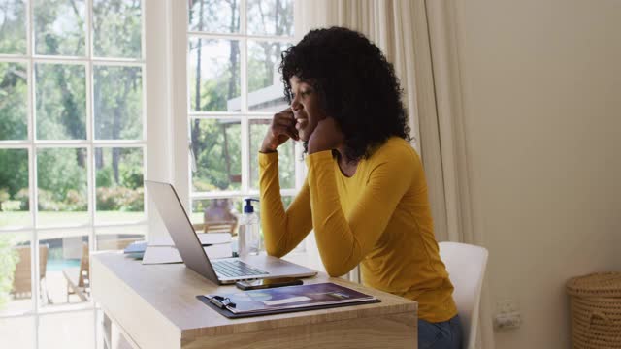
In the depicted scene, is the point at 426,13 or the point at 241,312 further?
the point at 426,13

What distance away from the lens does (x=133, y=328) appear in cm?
146

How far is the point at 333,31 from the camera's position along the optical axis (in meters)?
1.93

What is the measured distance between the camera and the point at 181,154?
9.21 ft

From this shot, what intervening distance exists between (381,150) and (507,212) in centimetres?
159

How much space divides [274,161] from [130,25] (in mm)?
1144

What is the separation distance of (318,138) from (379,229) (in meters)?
0.28

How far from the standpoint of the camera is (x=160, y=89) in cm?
284

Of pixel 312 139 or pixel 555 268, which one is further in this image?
pixel 555 268

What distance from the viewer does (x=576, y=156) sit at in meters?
3.35

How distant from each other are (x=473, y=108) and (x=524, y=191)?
496mm

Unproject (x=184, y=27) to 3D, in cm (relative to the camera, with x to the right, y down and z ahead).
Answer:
(-52, -61, 282)

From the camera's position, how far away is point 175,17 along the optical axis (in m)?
2.80

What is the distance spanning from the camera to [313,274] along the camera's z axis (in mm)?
1561

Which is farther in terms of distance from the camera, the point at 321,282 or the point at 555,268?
the point at 555,268

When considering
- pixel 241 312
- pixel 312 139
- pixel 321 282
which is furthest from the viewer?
pixel 312 139

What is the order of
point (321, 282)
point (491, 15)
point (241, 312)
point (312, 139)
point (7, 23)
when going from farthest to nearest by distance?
point (491, 15)
point (7, 23)
point (312, 139)
point (321, 282)
point (241, 312)

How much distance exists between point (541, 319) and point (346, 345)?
2.32m

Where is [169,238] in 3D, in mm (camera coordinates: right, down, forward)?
(-435, 199, 2107)

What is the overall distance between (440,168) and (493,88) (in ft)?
1.84

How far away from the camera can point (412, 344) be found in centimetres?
130

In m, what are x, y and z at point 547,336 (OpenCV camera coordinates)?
(1.14, 0.78, 3.29)

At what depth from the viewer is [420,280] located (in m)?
1.69
